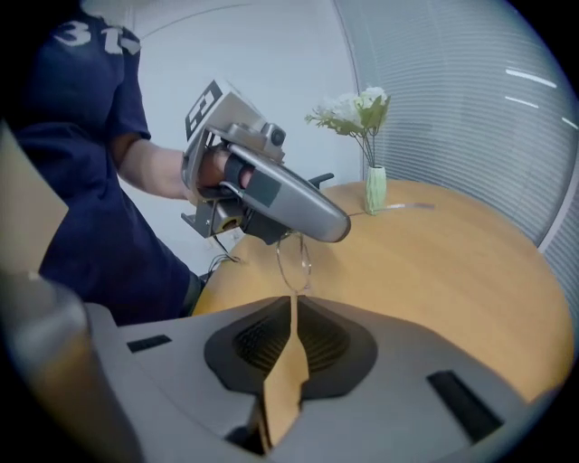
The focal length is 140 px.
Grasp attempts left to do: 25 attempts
Depth-wise, the spot at pixel (x=294, y=262) or the spot at (x=198, y=230): which comes first?
the spot at (x=198, y=230)
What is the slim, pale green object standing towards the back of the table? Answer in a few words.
A vase holding flowers
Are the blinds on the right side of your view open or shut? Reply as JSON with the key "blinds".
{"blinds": "shut"}
how far apart the spot at (x=368, y=184) and the spot at pixel (x=294, y=262)
Round it.
0.26m
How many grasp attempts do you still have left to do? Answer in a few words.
25 attempts
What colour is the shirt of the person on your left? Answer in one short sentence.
The shirt is dark blue.
